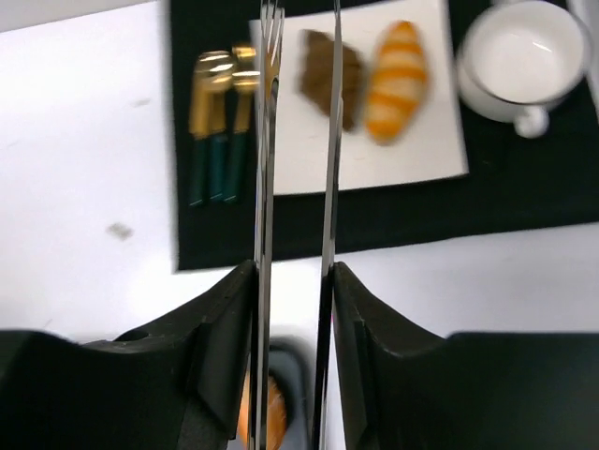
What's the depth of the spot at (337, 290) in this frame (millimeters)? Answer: Roughly 120 millimeters
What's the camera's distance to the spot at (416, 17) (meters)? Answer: Roughly 0.403 meters
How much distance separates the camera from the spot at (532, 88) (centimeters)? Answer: Roughly 35.2 centimeters
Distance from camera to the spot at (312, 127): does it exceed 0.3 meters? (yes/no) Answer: Yes
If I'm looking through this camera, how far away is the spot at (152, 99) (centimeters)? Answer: Roughly 46.8 centimeters
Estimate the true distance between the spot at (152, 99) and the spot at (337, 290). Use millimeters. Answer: Roughly 444 millimeters
